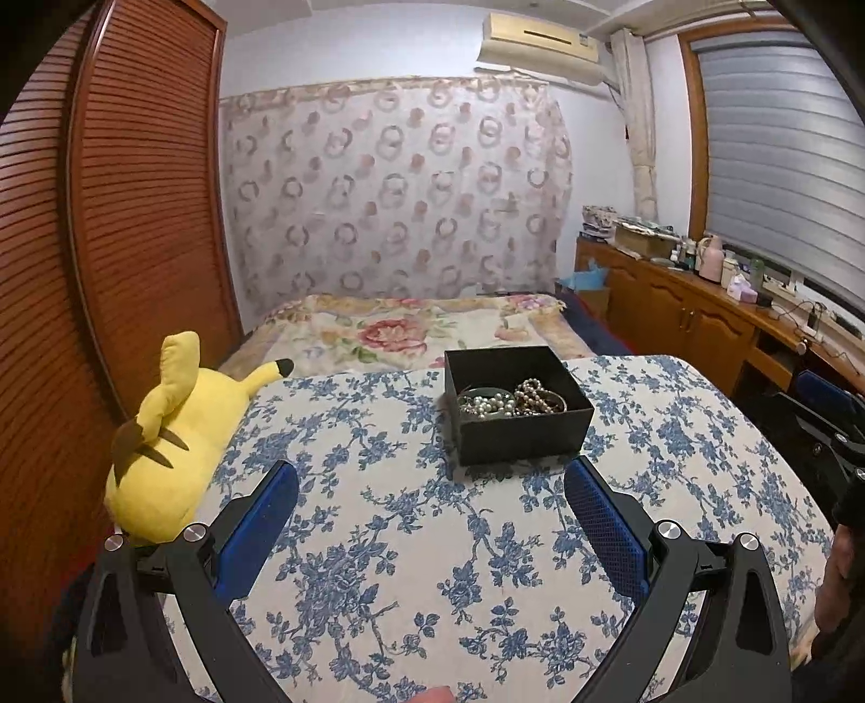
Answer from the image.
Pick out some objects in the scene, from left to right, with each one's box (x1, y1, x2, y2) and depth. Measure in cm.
1. yellow plush toy: [105, 331, 294, 543], 39.9 cm
2. floral bed: [198, 356, 830, 703], 20.8 cm
3. floral bed: [221, 294, 594, 378], 120.9 cm
4. patterned curtain: [222, 78, 571, 315], 188.2 cm
5. black box: [445, 346, 594, 466], 28.9 cm
6. blue plastic bag: [558, 258, 609, 291], 185.5 cm
7. cardboard box: [576, 287, 610, 321], 184.5 cm
8. cardboard box: [615, 223, 677, 259], 146.6 cm
9. wooden cabinet: [642, 276, 691, 356], 138.1 cm

